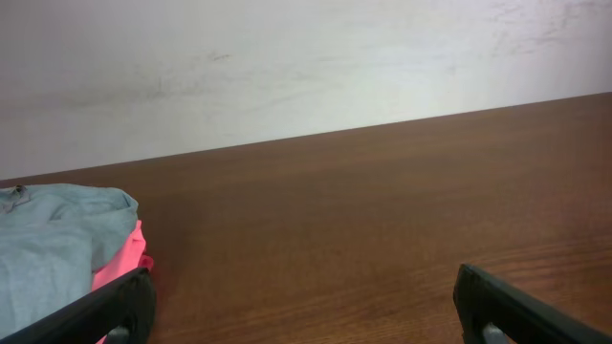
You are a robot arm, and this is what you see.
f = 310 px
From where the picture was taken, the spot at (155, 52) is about 52.3 cm away.
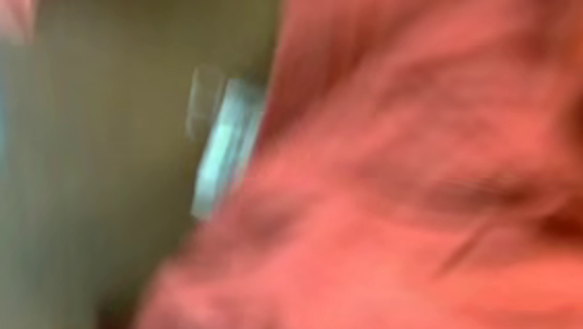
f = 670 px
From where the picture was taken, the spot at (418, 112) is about 17.9 cm away.
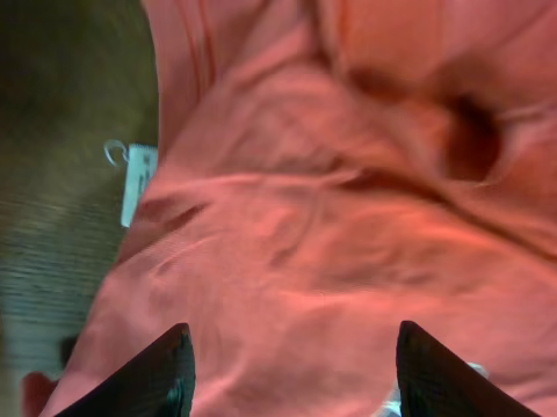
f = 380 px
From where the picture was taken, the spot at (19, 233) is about 14.7 cm away.
